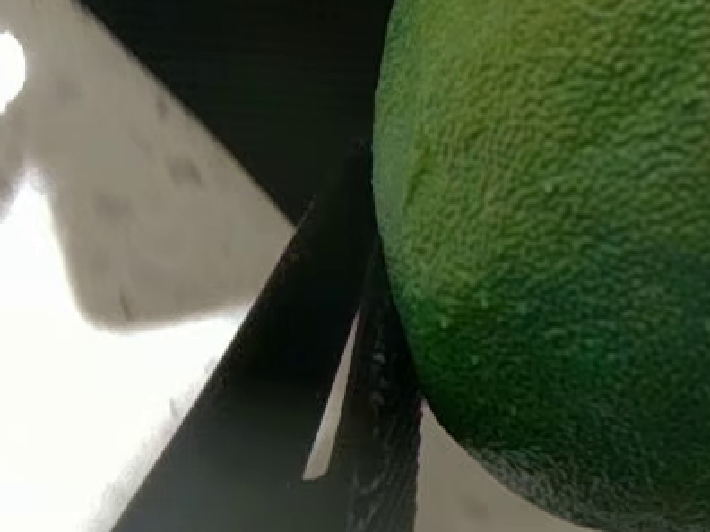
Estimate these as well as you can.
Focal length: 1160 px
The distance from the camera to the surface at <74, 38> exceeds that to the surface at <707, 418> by 37 millimeters.
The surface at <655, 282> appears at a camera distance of 72 millimeters.
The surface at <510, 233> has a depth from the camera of 77 millimeters.
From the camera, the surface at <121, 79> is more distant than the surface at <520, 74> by 41 millimeters.
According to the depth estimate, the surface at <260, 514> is 82 millimeters from the camera.
